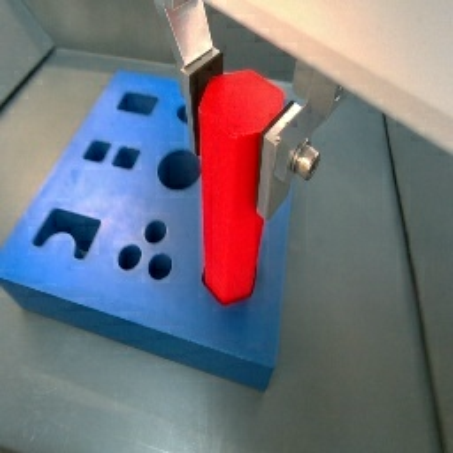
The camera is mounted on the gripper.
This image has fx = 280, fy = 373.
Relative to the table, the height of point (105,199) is 5 centimeters.
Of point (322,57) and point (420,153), point (322,57) is higher.
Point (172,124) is 5 centimeters above the table.
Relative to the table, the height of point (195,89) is 17 centimeters.
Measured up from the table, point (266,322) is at 5 centimeters.
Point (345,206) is 0 centimeters above the table.
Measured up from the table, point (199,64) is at 18 centimeters.
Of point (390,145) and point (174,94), point (174,94) is higher.
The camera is 24 centimeters above the table.
